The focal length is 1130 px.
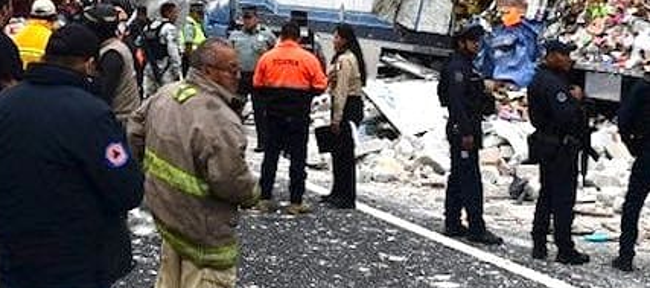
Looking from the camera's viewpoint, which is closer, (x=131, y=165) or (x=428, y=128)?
(x=131, y=165)

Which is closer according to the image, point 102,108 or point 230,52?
point 102,108

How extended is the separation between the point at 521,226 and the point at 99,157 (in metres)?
5.99

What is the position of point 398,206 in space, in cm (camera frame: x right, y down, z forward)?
(64, 55, 995)

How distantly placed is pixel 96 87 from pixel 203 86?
249cm

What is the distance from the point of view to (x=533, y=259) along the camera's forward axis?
306 inches

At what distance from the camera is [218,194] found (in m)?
4.75

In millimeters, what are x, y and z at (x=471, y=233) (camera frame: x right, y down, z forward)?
(1088, 670, 8373)

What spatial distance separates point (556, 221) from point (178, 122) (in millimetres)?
3720

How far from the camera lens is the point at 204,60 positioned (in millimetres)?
4892

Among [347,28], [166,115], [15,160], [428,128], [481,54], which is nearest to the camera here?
[15,160]

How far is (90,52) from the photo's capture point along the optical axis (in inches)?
166

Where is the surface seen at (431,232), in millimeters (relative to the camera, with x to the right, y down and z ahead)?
(818, 679, 8656)

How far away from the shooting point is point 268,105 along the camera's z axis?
9.27m

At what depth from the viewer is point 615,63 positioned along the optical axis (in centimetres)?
1569

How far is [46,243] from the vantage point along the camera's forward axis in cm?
403

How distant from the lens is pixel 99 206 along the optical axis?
4072mm

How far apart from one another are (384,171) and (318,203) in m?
2.28

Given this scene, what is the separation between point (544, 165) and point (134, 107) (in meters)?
2.79

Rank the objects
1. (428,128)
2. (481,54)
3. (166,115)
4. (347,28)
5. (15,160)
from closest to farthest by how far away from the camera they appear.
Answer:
(15,160) → (166,115) → (347,28) → (428,128) → (481,54)

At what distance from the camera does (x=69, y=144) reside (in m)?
3.94

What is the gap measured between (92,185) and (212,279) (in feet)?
3.54
